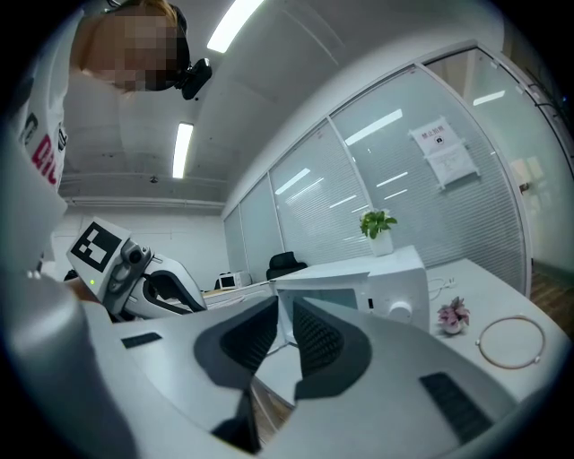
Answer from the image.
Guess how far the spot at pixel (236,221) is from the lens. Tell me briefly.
Estimated at 2.81 m.
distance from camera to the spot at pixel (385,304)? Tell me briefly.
Roughly 0.18 m from the viewpoint.
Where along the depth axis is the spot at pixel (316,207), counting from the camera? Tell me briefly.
Maybe 1.35 m.
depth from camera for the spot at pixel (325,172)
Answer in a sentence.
I'd say 1.27 m.
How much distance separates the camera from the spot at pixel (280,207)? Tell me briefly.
Maybe 1.75 m.
